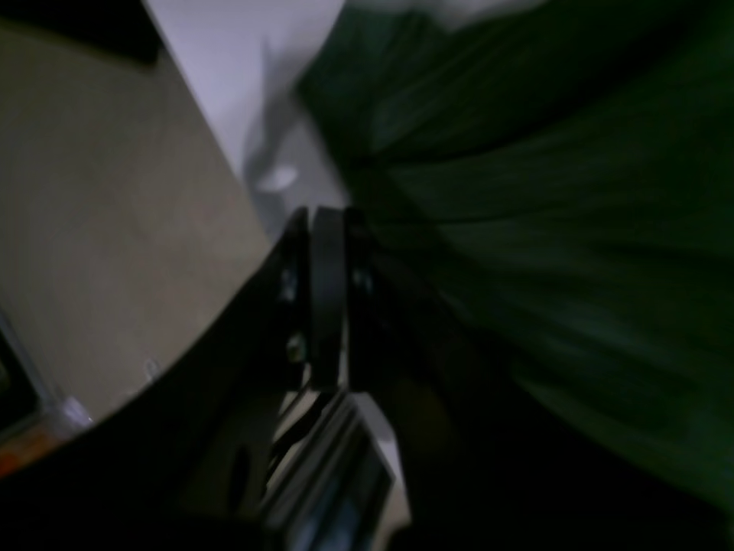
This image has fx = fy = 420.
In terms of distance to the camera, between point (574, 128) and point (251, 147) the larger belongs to point (251, 147).
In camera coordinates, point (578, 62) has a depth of 0.117 m.
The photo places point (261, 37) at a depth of 0.136 m.
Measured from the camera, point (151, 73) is 0.957 m away.
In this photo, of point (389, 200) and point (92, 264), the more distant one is point (92, 264).
